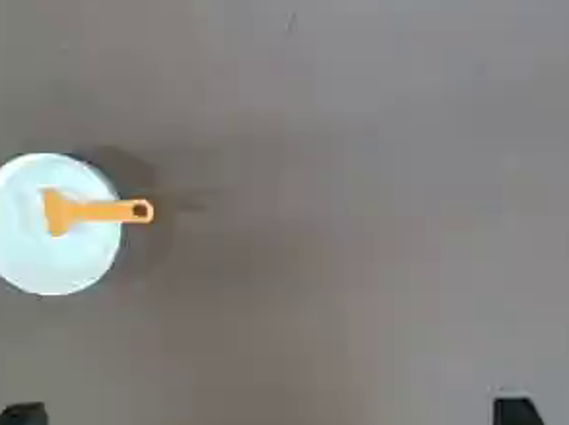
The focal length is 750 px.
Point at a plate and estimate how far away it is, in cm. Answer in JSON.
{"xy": [35, 224], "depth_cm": 63.9}
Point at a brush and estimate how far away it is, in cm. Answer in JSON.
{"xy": [98, 212], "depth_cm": 61.8}
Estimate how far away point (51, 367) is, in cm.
67.9
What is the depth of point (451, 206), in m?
0.648
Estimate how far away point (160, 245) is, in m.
0.659
